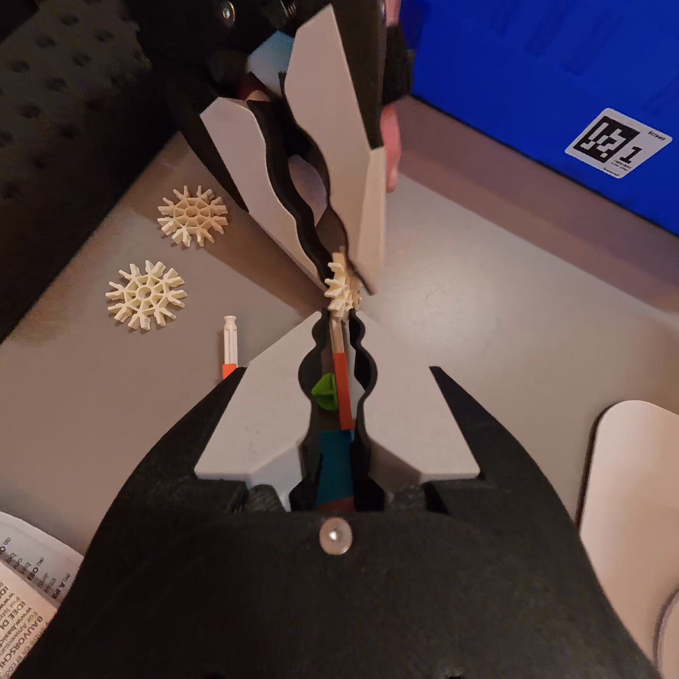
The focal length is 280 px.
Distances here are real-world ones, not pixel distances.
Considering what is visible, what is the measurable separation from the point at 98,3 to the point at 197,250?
6.56 inches

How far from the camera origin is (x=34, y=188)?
0.143 metres

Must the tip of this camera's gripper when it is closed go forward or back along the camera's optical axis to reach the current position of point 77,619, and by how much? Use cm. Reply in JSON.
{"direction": "back", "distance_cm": 10.9}

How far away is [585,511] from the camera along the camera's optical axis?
0.148 m

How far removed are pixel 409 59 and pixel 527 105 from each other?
0.116 m

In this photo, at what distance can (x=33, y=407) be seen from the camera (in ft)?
0.452

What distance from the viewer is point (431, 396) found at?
0.273ft

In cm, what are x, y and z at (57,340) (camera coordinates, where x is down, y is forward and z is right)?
(0.0, 14.6, -14.5)

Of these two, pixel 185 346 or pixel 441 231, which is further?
pixel 441 231

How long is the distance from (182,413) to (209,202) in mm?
123

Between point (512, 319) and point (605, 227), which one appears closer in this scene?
point (512, 319)

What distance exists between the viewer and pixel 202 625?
4.0cm

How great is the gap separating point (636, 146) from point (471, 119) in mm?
98

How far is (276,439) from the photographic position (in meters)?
0.070

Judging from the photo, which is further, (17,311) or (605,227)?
(605,227)

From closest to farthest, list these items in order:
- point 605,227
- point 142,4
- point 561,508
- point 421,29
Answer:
point 561,508 → point 142,4 → point 421,29 → point 605,227

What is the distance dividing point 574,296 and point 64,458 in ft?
0.970

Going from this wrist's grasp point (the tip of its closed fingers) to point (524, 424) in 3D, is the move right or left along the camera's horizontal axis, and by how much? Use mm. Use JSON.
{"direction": "right", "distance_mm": 103}

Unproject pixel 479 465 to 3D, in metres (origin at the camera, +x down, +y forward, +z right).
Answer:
(0.029, 0.065, 0.032)

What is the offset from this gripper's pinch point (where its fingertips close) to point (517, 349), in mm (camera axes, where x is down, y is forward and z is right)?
(21, 17, 106)

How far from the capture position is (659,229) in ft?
0.659

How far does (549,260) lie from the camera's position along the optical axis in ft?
0.613

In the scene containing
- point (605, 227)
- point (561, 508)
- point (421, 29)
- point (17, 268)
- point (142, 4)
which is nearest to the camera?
point (561, 508)

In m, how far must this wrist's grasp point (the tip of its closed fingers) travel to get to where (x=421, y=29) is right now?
0.178

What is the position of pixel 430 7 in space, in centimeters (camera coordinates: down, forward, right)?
(-18.6, 15.9, 5.1)

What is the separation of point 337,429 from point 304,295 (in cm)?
7.7

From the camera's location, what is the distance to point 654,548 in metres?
0.147
